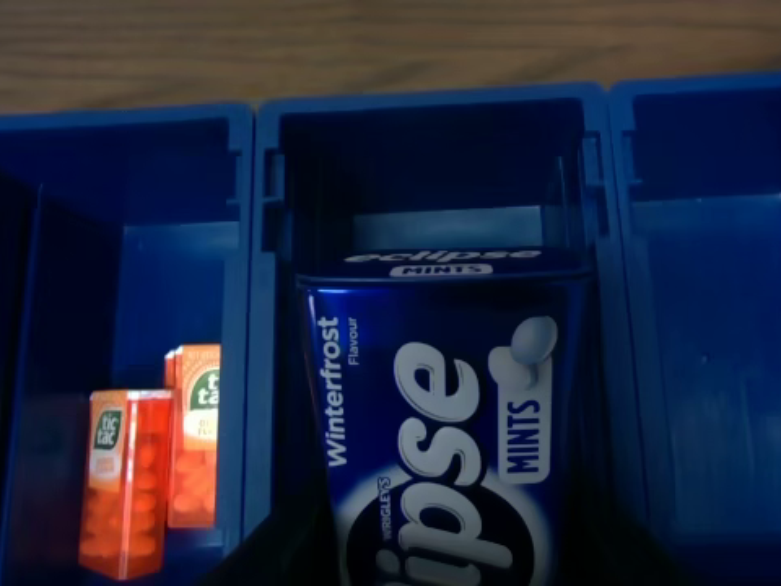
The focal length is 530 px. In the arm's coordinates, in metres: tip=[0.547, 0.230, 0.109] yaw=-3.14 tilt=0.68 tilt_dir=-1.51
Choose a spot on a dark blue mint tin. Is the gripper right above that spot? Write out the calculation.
Dark blue mint tin: at (433, 440)
Going straight down, the gripper lands at: (465, 461)
Offset right in the image ≈ -0.002 m
Offset up in the image ≈ 0.006 m
Image right, in the arm's axes = (cos(yaw), sin(yaw)) = (cos(-3.14), sin(-3.14)) = (-1.000, -0.002)
Image up, in the arm's axes = (-sin(yaw), cos(yaw)) = (0.002, -1.000)
Move = offset right × image right + offset up × image up = -0.002 × (-1.000, -0.002) + 0.006 × (0.002, -1.000) = (0.002, -0.006) m
New position = tip + move = (0.547, 0.230) + (0.002, -0.006) = (0.549, 0.224) m
Distance to move = √(0.002² + (-0.006)²) = 0.006 m
Lined up (within 0.02 m)? 0.006 < 0.02, so yes
